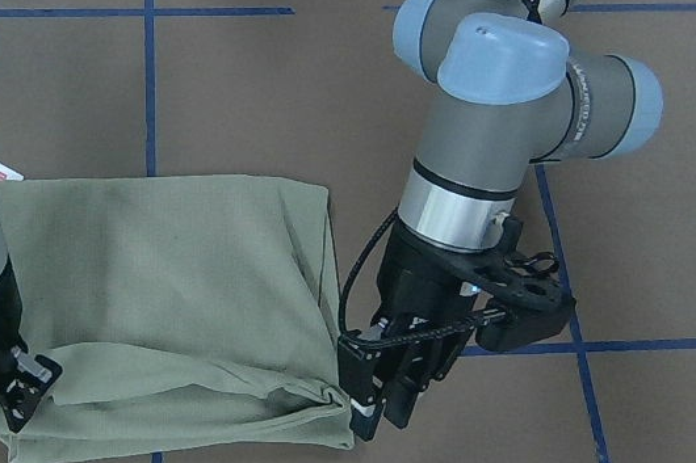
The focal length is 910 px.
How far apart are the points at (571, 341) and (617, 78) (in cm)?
30.7
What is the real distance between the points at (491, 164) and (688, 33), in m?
0.574
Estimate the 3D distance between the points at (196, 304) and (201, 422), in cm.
11.0
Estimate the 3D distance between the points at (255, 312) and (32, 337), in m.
0.205
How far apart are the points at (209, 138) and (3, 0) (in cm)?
28.8
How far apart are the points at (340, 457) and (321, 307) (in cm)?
13.6
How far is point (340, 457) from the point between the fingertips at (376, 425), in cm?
7.7
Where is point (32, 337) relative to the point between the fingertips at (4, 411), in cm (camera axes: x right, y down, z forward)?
0.9, -5.4, 7.1
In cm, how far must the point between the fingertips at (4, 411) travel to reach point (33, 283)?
13.3
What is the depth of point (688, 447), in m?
0.818
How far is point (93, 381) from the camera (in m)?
0.782
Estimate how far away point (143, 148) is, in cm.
92.5
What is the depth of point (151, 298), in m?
0.835
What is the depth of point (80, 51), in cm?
97.0
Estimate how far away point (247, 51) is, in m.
0.981
